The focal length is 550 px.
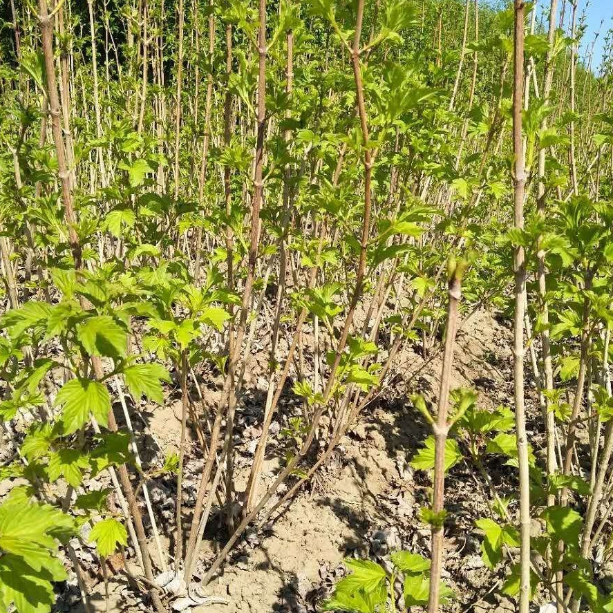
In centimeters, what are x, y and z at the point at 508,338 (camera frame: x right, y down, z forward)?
(201, 32, 560)

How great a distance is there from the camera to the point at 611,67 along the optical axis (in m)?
6.65

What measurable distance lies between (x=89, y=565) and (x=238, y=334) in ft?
4.30

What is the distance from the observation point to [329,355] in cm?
224

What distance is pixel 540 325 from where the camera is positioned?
81.5 inches

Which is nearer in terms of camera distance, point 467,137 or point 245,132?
point 467,137

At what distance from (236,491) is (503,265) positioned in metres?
2.29

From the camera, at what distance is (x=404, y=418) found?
4.07m

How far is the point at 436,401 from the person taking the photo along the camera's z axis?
4.36m

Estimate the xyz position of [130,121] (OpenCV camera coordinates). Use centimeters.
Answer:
(-114, -119, 347)

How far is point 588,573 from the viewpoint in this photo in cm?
180

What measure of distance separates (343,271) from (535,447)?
1.80 meters

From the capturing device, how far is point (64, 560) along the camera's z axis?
2.71 metres

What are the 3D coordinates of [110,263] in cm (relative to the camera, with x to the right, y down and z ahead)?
(-73, -16, 202)

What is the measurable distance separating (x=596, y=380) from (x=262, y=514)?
2.31 m

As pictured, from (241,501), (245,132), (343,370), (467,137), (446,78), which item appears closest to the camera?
(343,370)

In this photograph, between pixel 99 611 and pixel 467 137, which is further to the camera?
pixel 467 137

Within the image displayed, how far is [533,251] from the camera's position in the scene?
4.85 feet

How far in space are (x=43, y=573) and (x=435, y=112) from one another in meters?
3.36

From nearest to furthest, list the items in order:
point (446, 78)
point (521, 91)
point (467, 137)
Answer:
point (521, 91) < point (446, 78) < point (467, 137)

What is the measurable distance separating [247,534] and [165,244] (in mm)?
1542

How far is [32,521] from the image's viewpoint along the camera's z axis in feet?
3.93

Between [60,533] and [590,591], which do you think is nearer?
[60,533]
